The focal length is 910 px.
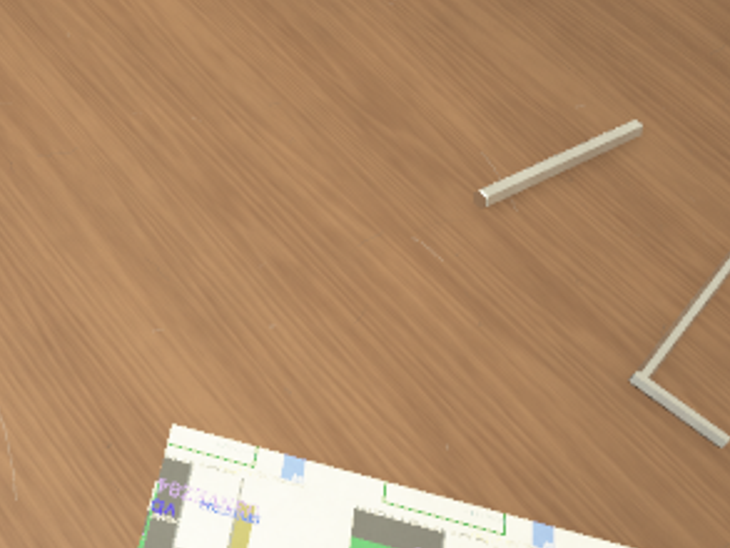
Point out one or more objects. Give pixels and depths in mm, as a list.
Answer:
- hex key [676,337]: 288 mm

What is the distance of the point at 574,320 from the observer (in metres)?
0.286

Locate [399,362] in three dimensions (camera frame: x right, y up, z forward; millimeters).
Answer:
(8, -25, 257)

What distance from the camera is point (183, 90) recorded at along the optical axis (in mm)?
299

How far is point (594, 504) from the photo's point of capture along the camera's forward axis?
24.8 cm

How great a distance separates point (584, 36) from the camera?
376 mm

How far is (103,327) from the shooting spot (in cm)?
23.4

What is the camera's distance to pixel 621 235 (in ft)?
1.032

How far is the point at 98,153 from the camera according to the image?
0.271m

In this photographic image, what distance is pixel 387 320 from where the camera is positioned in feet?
0.870
